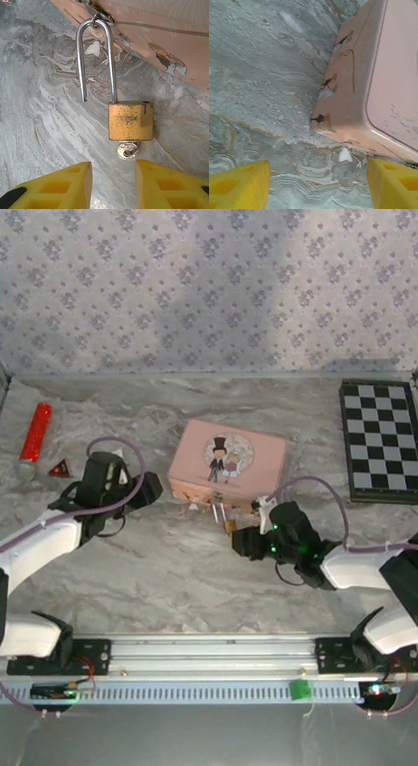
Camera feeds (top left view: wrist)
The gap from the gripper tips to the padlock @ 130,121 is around 31 mm.
